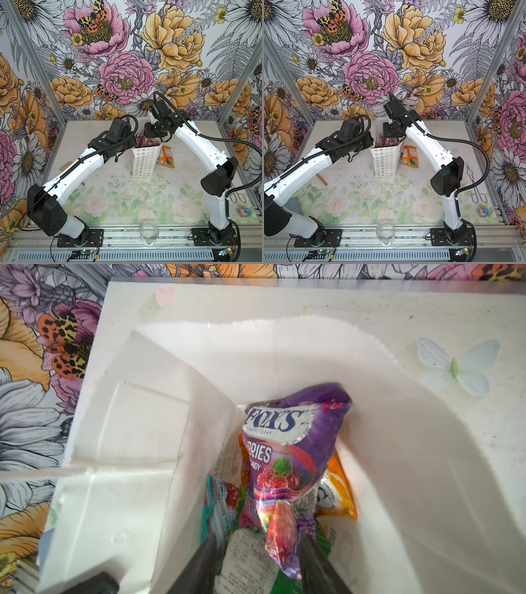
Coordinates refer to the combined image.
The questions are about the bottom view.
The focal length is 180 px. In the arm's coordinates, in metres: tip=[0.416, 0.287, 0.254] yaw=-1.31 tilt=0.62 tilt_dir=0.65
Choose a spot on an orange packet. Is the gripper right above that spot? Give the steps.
Orange packet: at (338, 492)
Spot straight below the gripper: (268, 524)
Error right in the image ≈ 0.052 m
Error up in the image ≈ 0.013 m
Image right, in the arm's axes = (cos(yaw), sin(yaw)) = (cos(-1.31), sin(-1.31)) = (0.258, -0.966)
Image up, in the arm's axes = (-sin(yaw), cos(yaw)) = (0.966, 0.258)
Move = error right × image right + error up × image up = 0.052 × (0.258, -0.966) + 0.013 × (0.966, 0.258) = (0.026, -0.047) m
New position = tip + move = (0.416, 0.287) + (0.026, -0.047) = (0.442, 0.240) m
Length of the move = √(0.026² + (-0.047)²) = 0.054 m
Lined up (within 0.02 m)? 0.054 ≥ 0.02, so no
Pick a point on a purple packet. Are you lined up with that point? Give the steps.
Purple packet: at (284, 449)
Spot straight below the gripper: (268, 524)
Error right in the image ≈ 0.012 m
Error up in the image ≈ 0.045 m
Image right, in the arm's axes = (cos(yaw), sin(yaw)) = (cos(-1.31), sin(-1.31)) = (0.258, -0.966)
Image up, in the arm's axes = (-sin(yaw), cos(yaw)) = (0.966, 0.258)
Move = error right × image right + error up × image up = 0.012 × (0.258, -0.966) + 0.045 × (0.966, 0.258) = (0.047, 0.000) m
New position = tip + move = (0.416, 0.287) + (0.047, 0.000) = (0.463, 0.287) m
Length of the move = √(0.047² + 0.000²) = 0.047 m
Lined up (within 0.02 m)? 0.047 ≥ 0.02, so no
